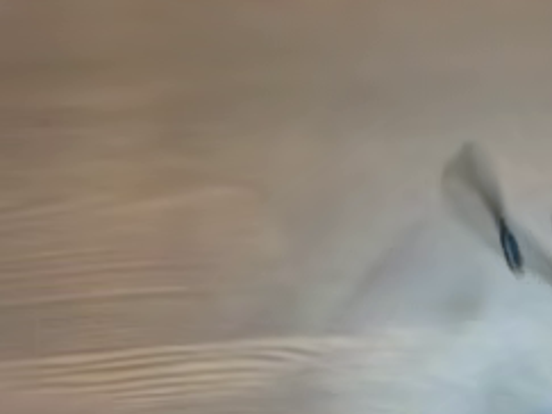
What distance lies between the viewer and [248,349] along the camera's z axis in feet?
1.77

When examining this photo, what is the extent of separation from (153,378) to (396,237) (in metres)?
0.20

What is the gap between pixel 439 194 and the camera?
56.6cm

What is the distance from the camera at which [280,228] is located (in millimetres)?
570

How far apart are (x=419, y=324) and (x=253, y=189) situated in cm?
16.4

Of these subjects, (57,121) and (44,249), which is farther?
(57,121)

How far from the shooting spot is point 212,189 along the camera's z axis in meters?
0.59

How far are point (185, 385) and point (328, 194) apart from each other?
0.17 metres

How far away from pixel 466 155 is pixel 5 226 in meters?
0.35

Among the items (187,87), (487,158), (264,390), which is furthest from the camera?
(187,87)

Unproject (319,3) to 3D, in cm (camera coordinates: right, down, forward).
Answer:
(3.9, -17.4, 64.1)

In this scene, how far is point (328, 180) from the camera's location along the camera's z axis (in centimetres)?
58.0

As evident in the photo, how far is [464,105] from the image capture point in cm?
59.1

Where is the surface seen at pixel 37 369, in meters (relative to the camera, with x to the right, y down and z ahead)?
(-0.164, 0.115, 0.552)

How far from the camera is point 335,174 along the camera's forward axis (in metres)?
0.58

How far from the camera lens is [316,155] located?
58.9 centimetres

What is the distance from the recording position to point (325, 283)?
0.55 meters

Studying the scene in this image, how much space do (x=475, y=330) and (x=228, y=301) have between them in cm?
18.3

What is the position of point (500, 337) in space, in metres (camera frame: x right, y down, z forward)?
(0.165, 0.096, 0.521)

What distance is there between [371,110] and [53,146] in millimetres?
251

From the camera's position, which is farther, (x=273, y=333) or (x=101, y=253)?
(x=101, y=253)

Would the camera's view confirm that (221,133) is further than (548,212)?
Yes

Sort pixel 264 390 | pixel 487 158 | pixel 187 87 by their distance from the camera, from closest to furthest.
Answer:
pixel 264 390 < pixel 487 158 < pixel 187 87
